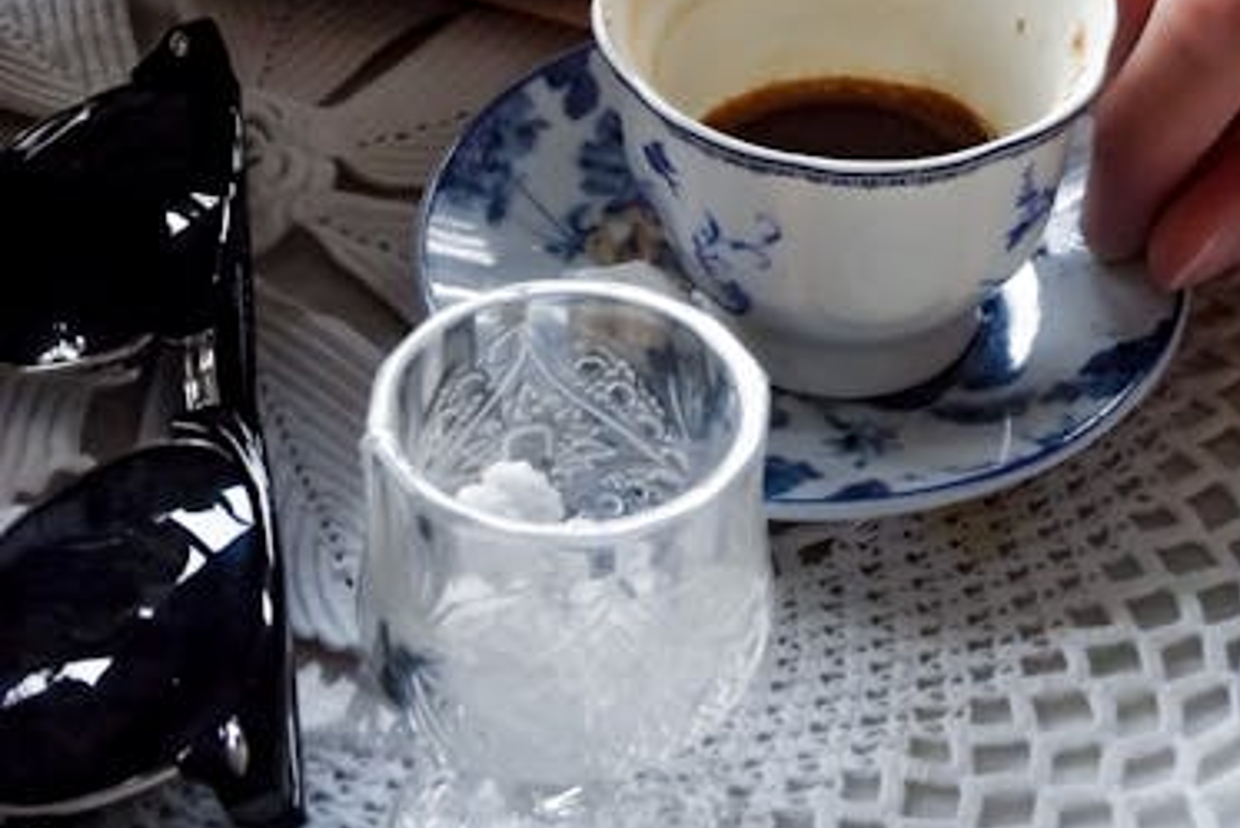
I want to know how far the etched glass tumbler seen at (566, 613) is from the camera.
58.0 centimetres
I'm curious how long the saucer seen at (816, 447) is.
10.7 centimetres
